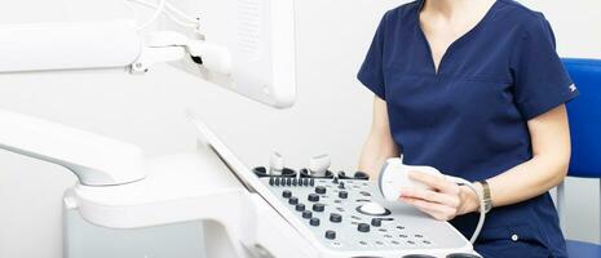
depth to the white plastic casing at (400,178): 1.99m
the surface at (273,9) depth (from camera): 1.76m
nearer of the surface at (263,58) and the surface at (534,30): the surface at (263,58)
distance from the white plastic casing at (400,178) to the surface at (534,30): 0.66m
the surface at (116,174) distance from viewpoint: 1.94m
